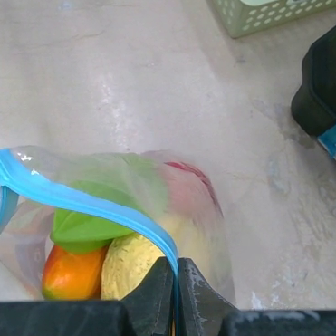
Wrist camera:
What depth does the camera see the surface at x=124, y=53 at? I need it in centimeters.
48.6cm

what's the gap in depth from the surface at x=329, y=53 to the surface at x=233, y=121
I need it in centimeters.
11.9cm

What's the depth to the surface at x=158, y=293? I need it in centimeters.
10.0cm

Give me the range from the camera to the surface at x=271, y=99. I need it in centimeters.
47.7cm

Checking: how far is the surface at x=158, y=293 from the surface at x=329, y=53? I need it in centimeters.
32.0cm

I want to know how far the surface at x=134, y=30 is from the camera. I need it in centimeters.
49.5cm

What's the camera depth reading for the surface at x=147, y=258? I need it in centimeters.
18.8cm

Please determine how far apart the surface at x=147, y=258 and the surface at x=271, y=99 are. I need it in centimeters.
34.3cm

